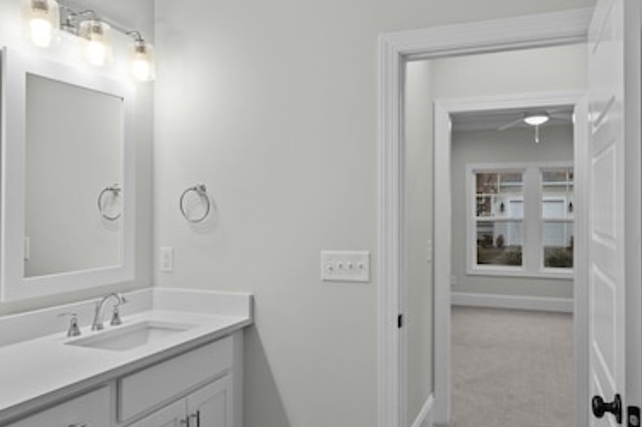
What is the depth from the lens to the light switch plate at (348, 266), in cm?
215.2
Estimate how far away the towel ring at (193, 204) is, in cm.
242.5
